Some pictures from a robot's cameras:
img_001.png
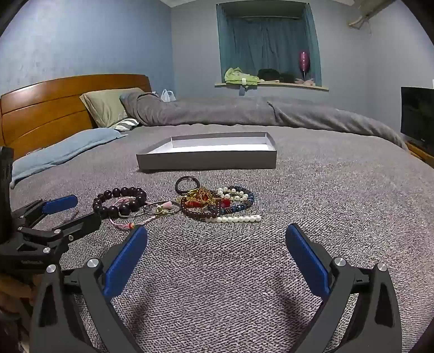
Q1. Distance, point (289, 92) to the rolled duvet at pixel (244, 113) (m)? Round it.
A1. 1.7 m.

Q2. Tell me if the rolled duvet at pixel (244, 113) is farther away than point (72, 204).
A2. Yes.

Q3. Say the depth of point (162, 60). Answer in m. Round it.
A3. 2.0 m.

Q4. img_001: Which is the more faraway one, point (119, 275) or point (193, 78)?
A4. Point (193, 78).

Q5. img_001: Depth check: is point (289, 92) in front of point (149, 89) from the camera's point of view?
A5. No.

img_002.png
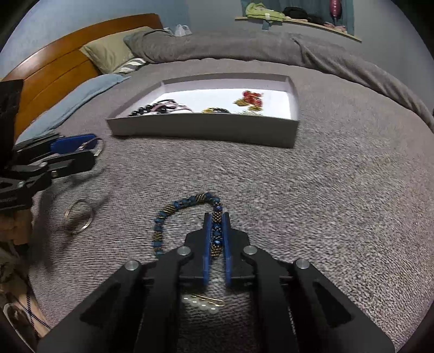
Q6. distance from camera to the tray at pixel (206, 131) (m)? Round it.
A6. 0.2 m.

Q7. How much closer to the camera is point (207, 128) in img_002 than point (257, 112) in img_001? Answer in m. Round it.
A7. 0.6 m.

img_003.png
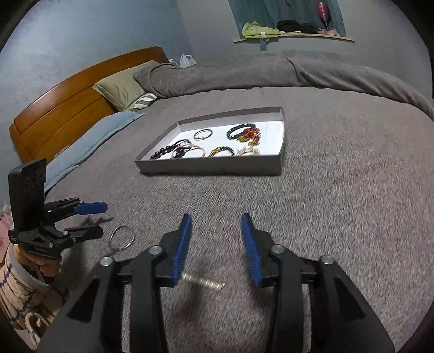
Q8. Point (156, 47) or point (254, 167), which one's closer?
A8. Point (254, 167).

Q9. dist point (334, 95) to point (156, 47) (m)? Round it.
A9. 1.9 m.

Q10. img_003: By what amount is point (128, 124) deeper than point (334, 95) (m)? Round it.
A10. 0.4 m.

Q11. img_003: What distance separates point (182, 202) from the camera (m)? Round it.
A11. 0.2 m.

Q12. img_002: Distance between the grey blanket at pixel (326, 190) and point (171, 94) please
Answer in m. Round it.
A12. 0.4 m.

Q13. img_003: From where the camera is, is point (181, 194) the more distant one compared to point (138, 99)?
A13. No.

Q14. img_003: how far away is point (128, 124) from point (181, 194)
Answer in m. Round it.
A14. 0.8 m.

